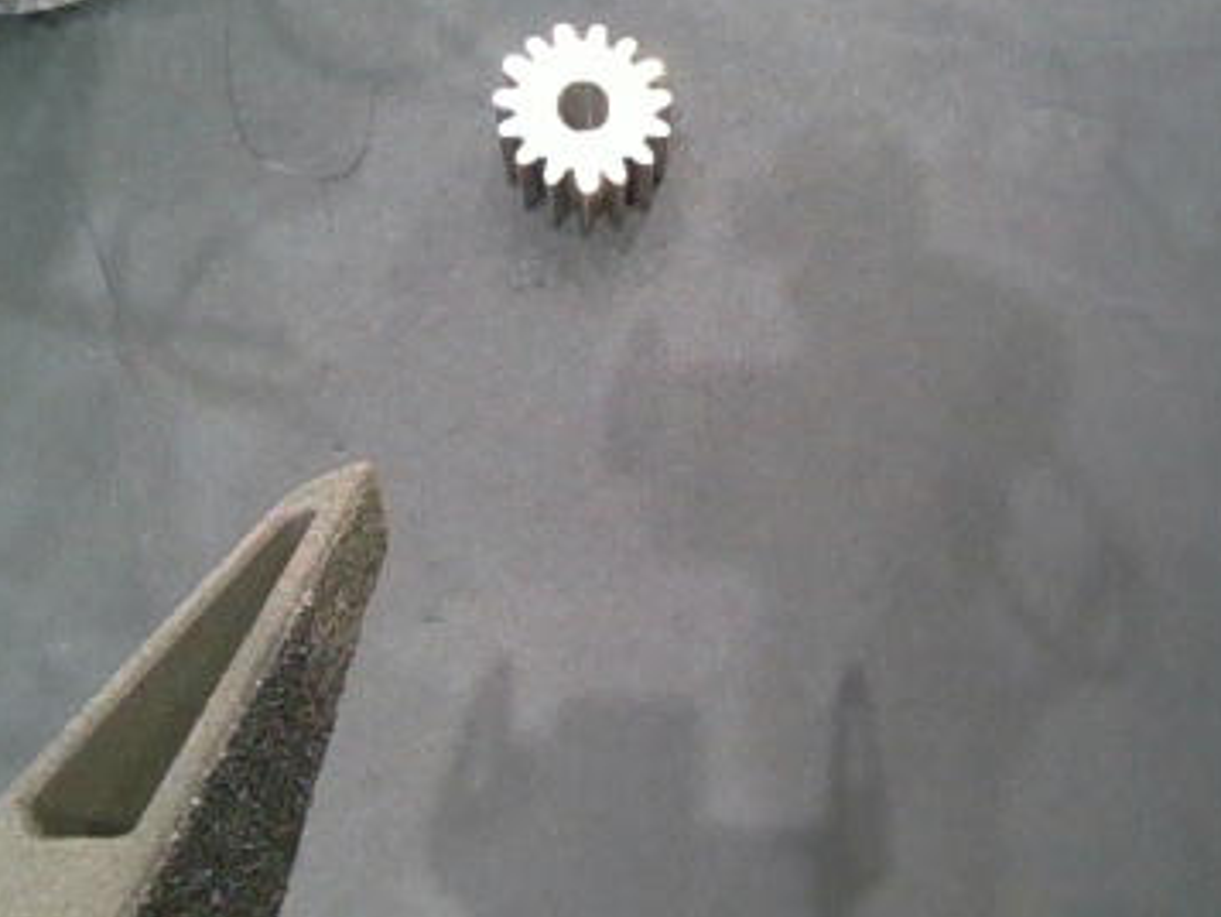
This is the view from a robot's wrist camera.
The toothed wheel near (583, 100) appears at a camera distance of 0.320 metres.
The width across the toothed wheel near (583, 100) works out to 0.048 metres.
